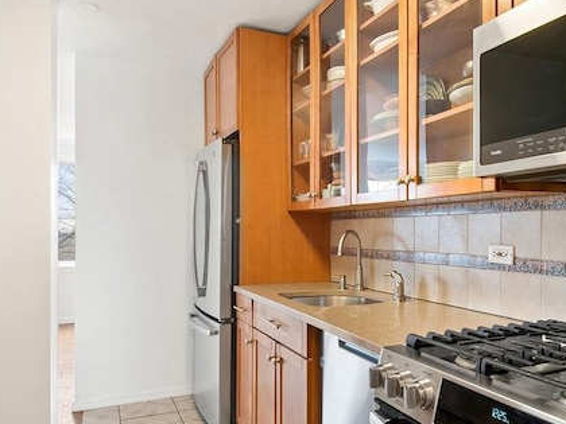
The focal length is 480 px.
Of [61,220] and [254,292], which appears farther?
[61,220]

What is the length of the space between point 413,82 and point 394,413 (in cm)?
116

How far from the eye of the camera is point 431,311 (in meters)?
1.85

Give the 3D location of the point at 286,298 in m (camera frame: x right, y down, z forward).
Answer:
(0.02, 0.41, 2.28)

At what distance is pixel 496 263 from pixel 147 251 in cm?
256

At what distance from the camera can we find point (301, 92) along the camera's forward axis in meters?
2.79

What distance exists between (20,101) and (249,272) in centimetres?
139

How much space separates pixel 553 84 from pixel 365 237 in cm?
153

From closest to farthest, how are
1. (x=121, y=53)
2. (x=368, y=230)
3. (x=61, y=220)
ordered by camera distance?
(x=368, y=230)
(x=121, y=53)
(x=61, y=220)

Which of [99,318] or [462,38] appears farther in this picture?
[99,318]

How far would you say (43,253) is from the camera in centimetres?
220

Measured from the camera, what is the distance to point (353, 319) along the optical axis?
168cm

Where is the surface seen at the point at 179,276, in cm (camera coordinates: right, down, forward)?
(-77, 49, 364)

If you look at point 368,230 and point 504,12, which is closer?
point 504,12

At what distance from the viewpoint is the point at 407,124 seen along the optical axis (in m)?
1.77

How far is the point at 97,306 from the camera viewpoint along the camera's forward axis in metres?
3.44

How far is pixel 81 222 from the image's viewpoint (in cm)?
344

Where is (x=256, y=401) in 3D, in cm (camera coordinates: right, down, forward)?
(-13, 95, 236)

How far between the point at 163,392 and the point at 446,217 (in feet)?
8.38

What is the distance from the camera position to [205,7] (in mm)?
2656

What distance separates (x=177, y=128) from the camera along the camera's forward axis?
12.1 ft

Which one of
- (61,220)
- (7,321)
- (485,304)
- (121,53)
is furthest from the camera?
(61,220)

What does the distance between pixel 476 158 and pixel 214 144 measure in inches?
73.0
